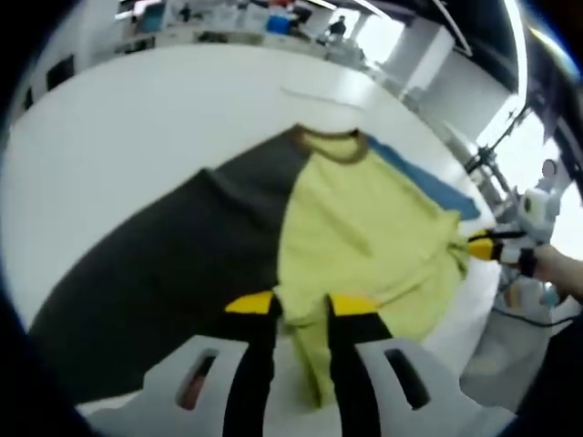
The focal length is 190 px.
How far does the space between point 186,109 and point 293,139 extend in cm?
16.7

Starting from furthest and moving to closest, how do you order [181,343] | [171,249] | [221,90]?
1. [221,90]
2. [171,249]
3. [181,343]

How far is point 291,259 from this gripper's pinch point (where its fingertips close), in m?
0.03

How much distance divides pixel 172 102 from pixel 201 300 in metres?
0.29

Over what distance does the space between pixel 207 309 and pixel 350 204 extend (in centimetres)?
16.8

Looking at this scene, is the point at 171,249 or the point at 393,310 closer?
the point at 171,249

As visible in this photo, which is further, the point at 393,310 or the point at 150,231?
the point at 393,310

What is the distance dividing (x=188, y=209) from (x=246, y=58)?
0.56 metres

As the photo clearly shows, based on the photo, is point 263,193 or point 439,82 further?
point 439,82

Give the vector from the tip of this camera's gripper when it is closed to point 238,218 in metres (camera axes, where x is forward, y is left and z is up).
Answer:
(0.029, 0.048, 0.045)

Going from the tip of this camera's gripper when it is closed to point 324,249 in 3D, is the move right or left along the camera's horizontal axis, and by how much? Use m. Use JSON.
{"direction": "right", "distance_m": 0.024}

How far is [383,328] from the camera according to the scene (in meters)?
0.07

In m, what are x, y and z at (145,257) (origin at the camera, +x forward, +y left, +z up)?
(0.108, 0.116, -0.033)

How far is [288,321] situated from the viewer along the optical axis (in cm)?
11.1

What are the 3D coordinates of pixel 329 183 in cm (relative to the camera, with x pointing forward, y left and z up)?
(21.1, -3.3, 3.2)

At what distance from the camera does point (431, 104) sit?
3.07 meters

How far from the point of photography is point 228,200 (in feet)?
0.52

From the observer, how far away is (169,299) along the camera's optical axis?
101mm

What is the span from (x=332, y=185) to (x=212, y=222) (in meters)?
0.13

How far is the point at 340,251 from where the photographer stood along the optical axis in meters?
0.16

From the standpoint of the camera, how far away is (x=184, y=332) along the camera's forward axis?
93mm

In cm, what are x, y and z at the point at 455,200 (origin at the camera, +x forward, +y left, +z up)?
(34.4, -36.7, 2.8)

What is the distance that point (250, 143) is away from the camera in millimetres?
213

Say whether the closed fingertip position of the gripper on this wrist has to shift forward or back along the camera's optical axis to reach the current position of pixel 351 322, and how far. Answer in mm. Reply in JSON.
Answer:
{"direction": "back", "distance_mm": 50}

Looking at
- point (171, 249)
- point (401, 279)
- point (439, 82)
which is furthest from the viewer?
point (439, 82)

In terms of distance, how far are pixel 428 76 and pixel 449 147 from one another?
2.60 metres

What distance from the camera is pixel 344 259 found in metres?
0.16
